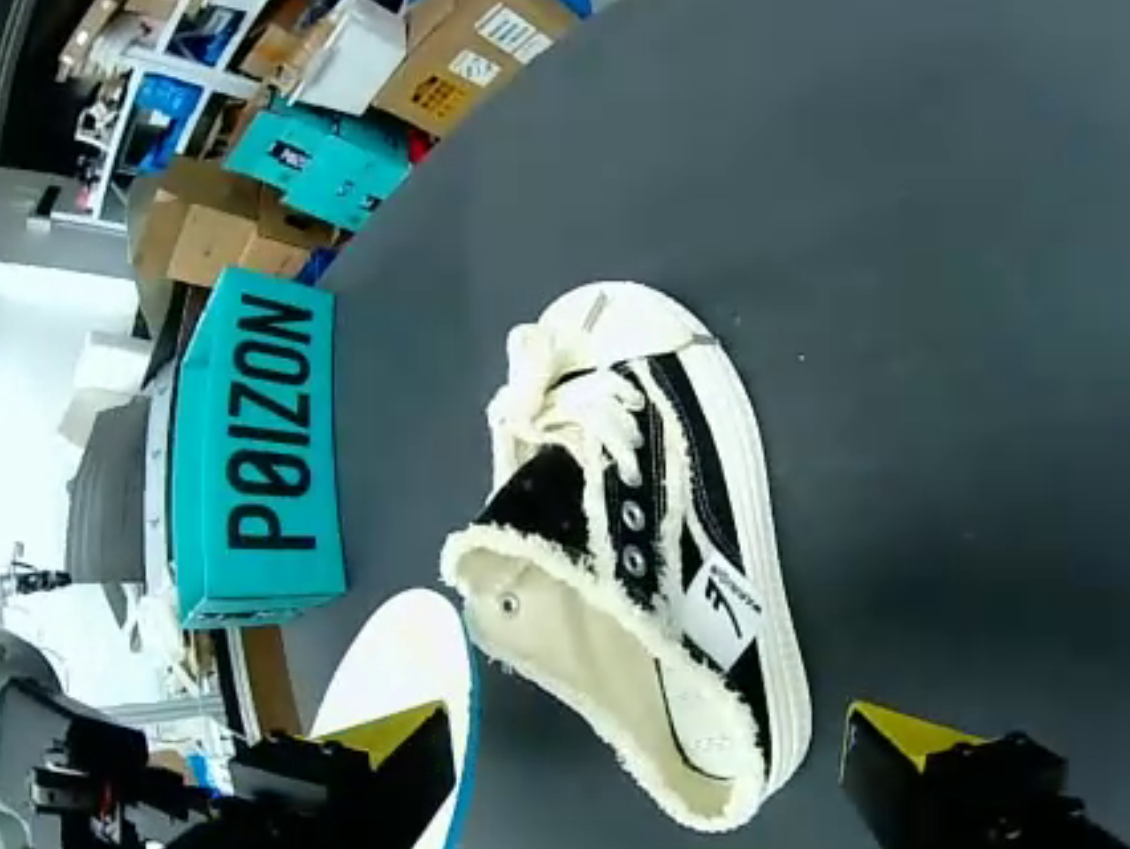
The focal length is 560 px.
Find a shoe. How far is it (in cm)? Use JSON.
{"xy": [616, 566], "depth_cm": 17.8}
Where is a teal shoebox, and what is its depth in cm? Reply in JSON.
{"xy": [332, 165], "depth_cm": 123.7}
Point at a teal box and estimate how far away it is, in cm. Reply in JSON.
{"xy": [258, 537], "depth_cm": 41.3}
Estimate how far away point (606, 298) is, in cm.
24.8
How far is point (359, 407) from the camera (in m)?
0.479
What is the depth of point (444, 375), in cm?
39.9
